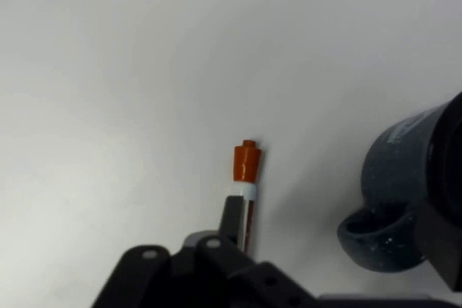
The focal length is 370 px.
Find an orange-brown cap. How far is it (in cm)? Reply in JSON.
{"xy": [246, 151], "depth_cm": 25.1}
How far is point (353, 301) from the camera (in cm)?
9.6
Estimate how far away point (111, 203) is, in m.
0.244
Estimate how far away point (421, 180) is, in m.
0.174
